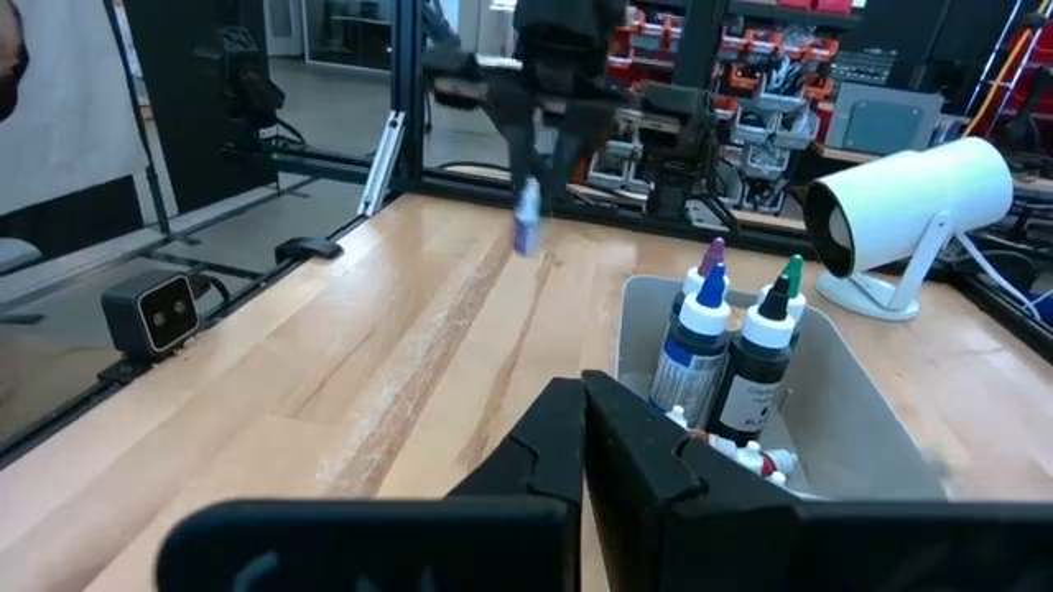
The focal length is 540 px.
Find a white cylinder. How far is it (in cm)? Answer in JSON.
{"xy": [951, 180], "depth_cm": 49.6}
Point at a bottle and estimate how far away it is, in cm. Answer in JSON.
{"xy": [759, 351], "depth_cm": 30.9}
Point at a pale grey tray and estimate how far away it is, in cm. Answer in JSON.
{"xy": [834, 425], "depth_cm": 31.7}
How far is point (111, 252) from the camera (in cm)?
219.8
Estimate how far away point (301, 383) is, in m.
0.359
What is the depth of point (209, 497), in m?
0.272
